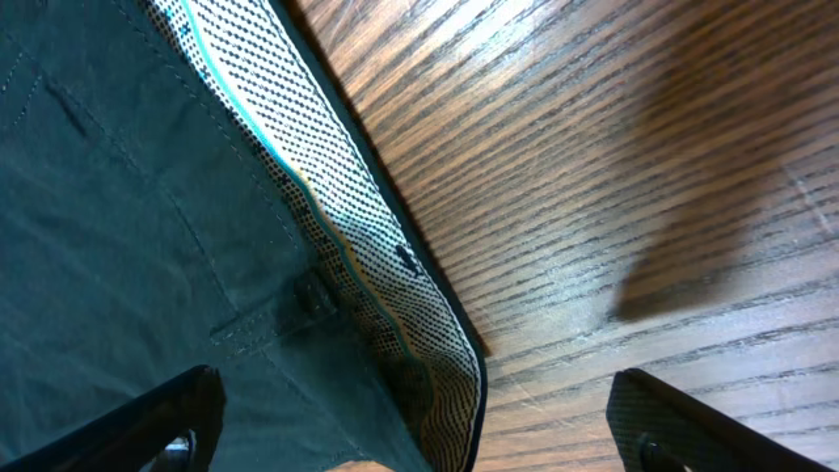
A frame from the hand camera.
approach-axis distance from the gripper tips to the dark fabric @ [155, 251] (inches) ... 2
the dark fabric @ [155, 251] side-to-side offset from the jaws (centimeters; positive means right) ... -9
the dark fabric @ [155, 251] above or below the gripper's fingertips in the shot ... above
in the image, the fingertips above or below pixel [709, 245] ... below
